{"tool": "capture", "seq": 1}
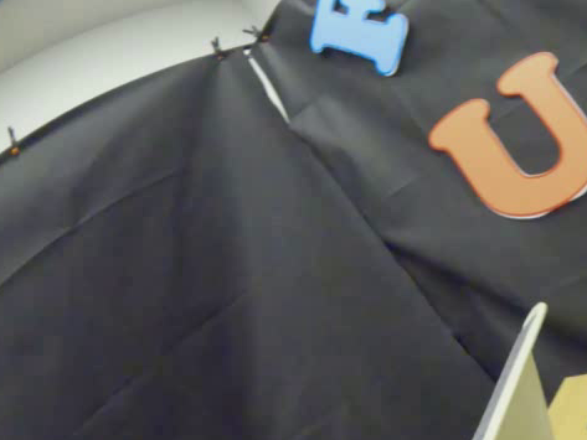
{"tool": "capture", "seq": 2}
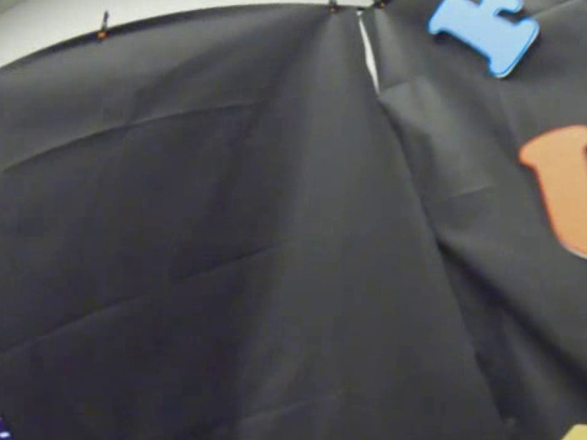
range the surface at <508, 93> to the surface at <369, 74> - 38 centimetres
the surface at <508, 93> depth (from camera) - 75 centimetres
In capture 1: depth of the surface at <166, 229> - 91 centimetres
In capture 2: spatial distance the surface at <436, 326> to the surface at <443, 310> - 5 centimetres
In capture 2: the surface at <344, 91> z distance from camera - 96 centimetres
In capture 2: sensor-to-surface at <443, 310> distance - 81 centimetres
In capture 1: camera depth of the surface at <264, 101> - 110 centimetres
